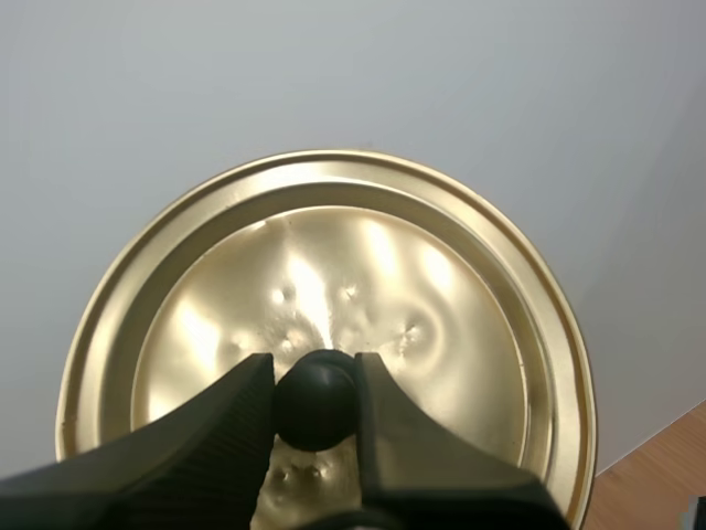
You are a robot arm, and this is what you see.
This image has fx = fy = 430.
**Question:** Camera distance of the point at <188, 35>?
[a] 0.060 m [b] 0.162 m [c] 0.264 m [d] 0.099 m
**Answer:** [c]

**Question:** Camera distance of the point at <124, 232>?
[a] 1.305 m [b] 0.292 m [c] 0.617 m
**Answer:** [b]

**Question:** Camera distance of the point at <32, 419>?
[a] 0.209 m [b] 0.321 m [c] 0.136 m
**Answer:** [b]

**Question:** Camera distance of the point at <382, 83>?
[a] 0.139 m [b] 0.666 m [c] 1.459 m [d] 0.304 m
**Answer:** [d]

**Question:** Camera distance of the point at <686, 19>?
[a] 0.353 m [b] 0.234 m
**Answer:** [a]

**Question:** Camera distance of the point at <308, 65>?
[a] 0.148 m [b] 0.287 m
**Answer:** [b]

